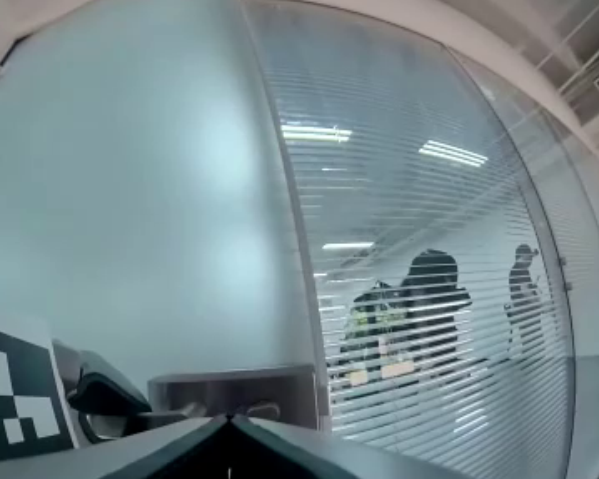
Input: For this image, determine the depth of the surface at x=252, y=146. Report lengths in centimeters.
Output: 54.0
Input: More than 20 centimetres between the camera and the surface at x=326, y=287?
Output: yes
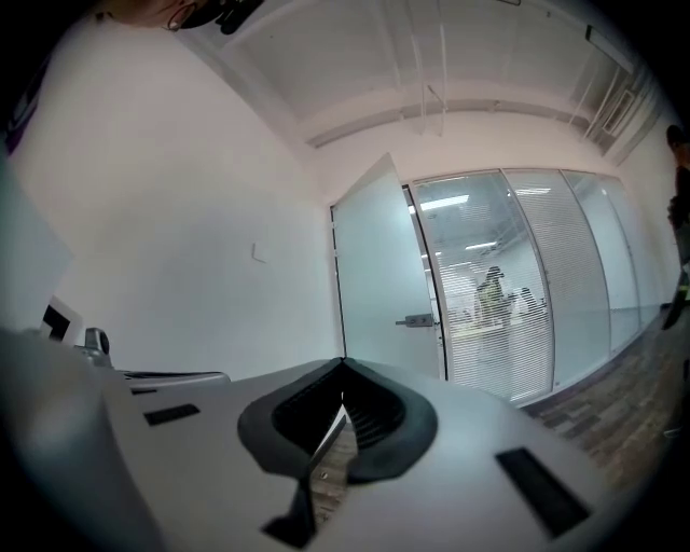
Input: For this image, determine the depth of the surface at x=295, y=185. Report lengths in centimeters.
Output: 123.1
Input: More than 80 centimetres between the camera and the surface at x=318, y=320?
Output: yes
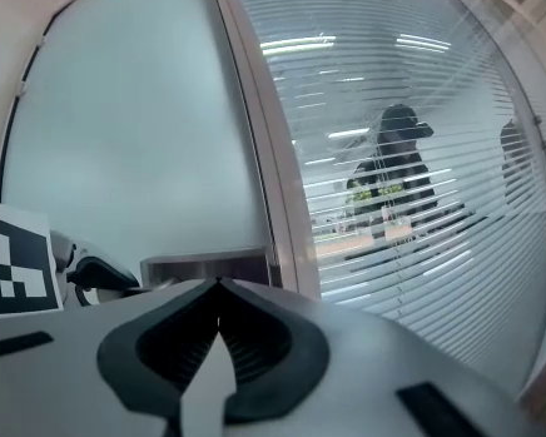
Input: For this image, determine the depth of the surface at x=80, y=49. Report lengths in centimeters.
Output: 23.1
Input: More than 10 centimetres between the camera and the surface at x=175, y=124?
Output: yes
